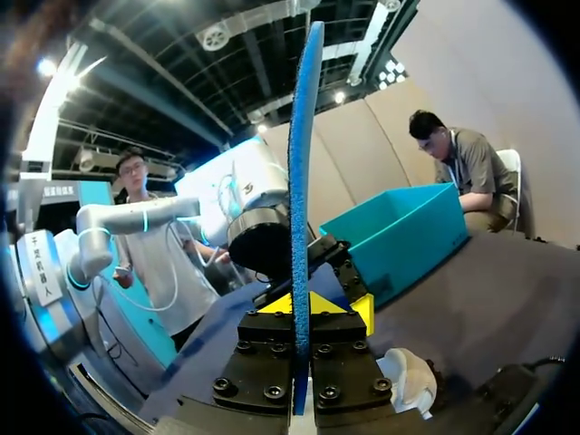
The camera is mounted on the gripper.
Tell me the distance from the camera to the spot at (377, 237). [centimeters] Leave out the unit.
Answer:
31.4
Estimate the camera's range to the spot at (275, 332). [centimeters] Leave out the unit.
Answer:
7.0
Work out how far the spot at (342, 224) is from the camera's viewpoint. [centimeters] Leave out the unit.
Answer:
67.8
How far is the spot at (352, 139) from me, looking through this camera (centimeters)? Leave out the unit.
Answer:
210.8
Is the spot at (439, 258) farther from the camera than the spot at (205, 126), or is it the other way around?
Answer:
spot at (205, 126)
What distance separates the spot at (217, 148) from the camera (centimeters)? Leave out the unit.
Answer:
503.1
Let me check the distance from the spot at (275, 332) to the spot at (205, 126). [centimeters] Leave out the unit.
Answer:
567.5
